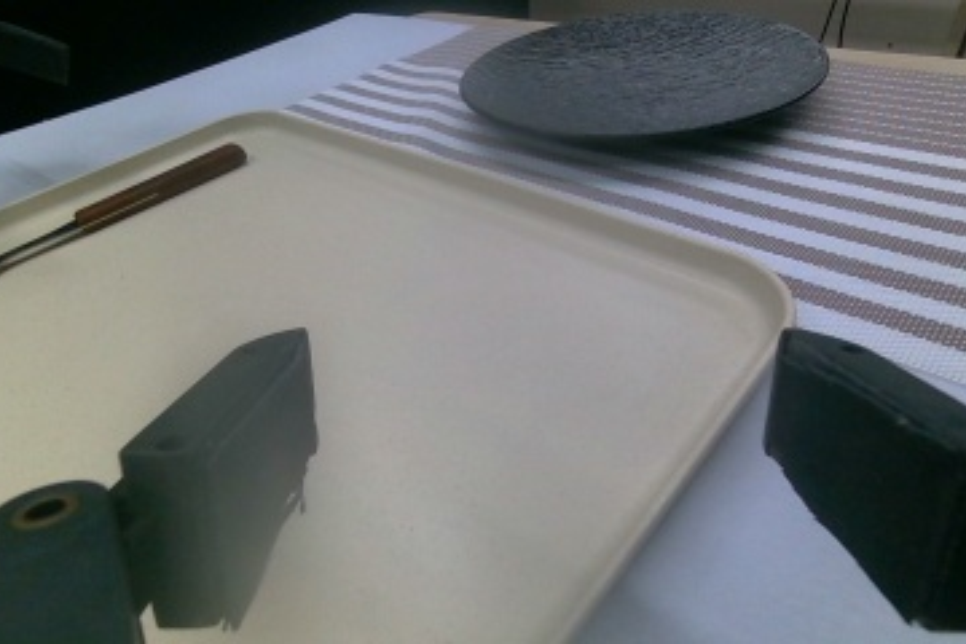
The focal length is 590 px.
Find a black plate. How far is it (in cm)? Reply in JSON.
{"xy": [672, 73], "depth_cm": 36.1}
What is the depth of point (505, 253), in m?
0.243
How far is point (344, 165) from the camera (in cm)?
33.2
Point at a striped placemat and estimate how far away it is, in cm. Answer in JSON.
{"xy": [881, 191], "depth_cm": 24.7}
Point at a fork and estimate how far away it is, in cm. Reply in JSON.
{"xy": [218, 162], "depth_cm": 34.4}
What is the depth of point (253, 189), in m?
0.325
